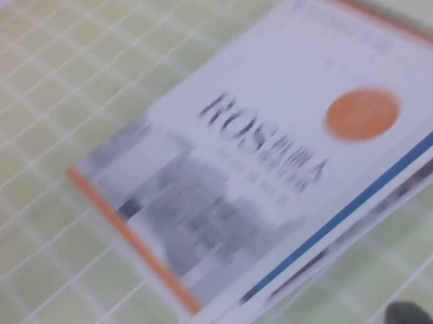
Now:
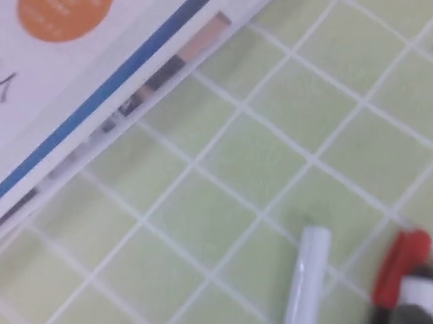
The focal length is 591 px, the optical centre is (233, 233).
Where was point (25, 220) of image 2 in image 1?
[315, 273]
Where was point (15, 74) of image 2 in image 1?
[325, 162]
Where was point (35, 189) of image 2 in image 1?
[326, 250]
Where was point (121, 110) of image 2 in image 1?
[395, 193]
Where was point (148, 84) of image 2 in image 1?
[415, 176]
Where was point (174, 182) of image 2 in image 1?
out of view
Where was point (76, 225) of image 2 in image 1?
[357, 278]
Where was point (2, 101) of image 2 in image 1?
[316, 180]
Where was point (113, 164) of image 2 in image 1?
[386, 234]
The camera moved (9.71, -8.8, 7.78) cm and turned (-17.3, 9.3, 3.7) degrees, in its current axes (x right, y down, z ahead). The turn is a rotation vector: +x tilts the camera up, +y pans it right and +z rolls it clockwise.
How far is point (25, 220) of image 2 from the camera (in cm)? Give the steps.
In image 1: (315, 273)
Lens distortion: small
With the camera's turn undone = (315, 273) rotated by (17.3, -9.3, -3.7) degrees = (215, 90)
Parallax in x = 215 - 25 = 190 px
Pixels from centre = 215 - 233 = -18 px
Depth = (focal length × move right - pixels from centre × move ahead) / parallax = (591 × 9.71 - (-18) × 7.78) / 190 = (5738.61 - (-140.04)) / 190 = 5878.65 / 190 = 30.9 cm
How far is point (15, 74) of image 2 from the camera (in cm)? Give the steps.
In image 1: (325, 162)
Lens distortion: small
With the camera's turn undone = (325, 162) rotated by (17.3, -9.3, -3.7) degrees = (220, -33)
Parallax in x = 220 - 15 = 205 px
Pixels from centre = 220 - 233 = -13 px
Depth = (focal length × move right - pixels from centre × move ahead) / parallax = (591 × 9.71 - (-13) × 7.78) / 205 = (5738.61 - (-101.14)) / 205 = 5839.75 / 205 = 28.5 cm
